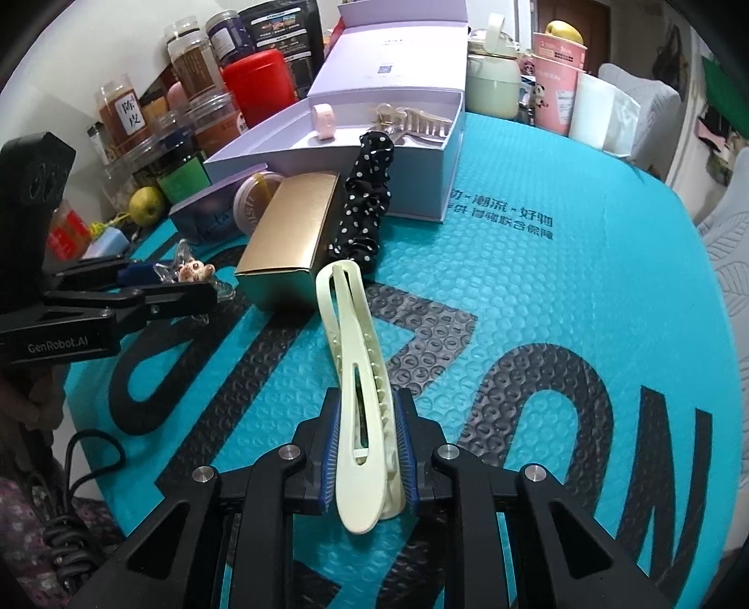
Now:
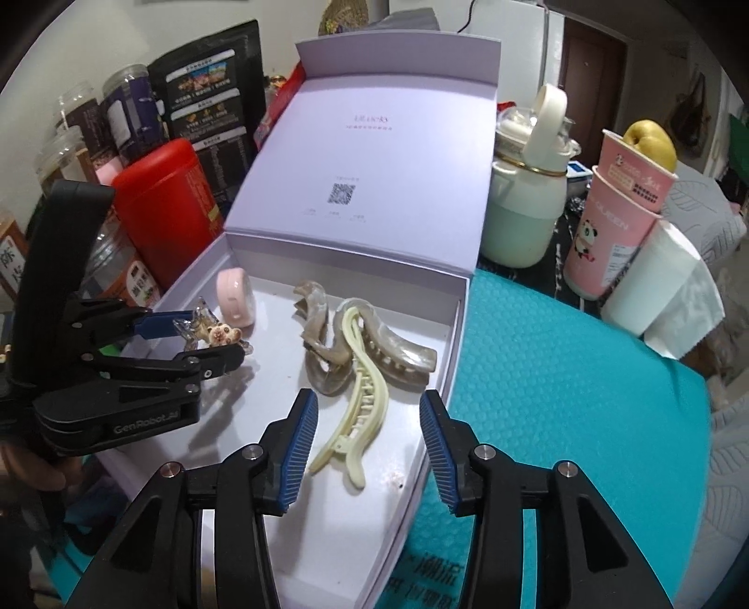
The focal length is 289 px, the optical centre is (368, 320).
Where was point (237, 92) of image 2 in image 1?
[304, 31]
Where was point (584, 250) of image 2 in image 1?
[540, 102]
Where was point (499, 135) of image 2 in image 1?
[470, 41]
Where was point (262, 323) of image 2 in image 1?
[339, 136]
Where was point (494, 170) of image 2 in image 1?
[470, 57]
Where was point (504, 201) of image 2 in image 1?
[479, 74]
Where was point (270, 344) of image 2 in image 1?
[347, 140]
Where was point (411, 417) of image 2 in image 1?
hidden
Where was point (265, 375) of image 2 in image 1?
hidden
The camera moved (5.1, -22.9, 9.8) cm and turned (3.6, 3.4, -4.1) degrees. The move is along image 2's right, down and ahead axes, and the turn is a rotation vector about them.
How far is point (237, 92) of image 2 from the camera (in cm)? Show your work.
Same point in image 1: (304, 31)
Lens distortion: too large to triangulate
Depth ≈ 21.5 cm
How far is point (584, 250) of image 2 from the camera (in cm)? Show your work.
Same point in image 1: (540, 102)
Lens distortion: too large to triangulate
Depth ≈ 22.9 cm
